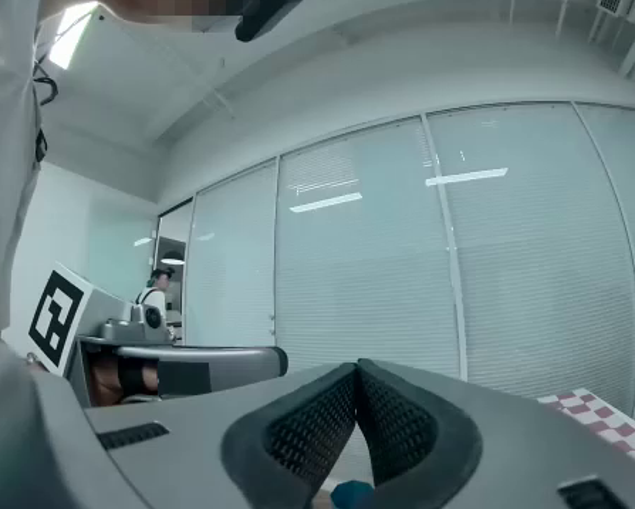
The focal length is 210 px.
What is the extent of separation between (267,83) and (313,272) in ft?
6.742

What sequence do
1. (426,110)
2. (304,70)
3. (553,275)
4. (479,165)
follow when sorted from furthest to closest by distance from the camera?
(304,70), (426,110), (479,165), (553,275)

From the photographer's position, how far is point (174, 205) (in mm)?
2239

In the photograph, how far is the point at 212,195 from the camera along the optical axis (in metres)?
1.896

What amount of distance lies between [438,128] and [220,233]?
1.719 m

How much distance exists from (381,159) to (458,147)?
1.472 feet

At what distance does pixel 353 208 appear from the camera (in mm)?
1194

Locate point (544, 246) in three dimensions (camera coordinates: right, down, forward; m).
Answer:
(1.042, -0.037, 0.656)

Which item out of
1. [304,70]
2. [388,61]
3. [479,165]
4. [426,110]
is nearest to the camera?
[479,165]

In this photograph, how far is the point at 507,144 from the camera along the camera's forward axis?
802mm

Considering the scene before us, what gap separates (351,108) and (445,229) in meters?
1.068

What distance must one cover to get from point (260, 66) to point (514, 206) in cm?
263.7

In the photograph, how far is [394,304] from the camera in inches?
39.03

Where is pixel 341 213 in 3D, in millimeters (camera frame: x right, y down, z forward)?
(136, -235, 1222)

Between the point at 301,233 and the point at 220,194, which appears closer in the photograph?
the point at 301,233

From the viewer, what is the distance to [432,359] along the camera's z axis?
0.859 m

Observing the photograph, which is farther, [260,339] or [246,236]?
[246,236]

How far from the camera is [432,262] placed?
93.1 cm

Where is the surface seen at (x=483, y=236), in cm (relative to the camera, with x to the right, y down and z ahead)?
(77.6, -8.6, 81.9)

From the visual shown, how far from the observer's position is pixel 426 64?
1.106m

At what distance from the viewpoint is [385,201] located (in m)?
1.105

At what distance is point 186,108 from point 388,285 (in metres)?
2.732

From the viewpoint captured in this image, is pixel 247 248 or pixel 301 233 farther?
pixel 247 248
